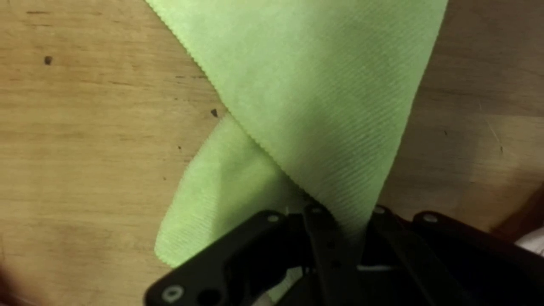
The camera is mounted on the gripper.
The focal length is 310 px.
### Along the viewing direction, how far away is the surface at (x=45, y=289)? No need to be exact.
It's about 0.19 meters away.

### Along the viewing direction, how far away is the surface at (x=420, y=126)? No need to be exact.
It's about 0.17 meters away.

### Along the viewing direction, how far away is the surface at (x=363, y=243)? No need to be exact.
It's about 0.13 meters away.

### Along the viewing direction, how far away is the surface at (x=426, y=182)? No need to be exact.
It's about 0.17 meters away.

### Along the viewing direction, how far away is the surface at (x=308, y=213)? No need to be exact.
It's about 0.13 meters away.

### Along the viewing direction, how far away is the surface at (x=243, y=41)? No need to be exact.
It's about 0.15 meters away.

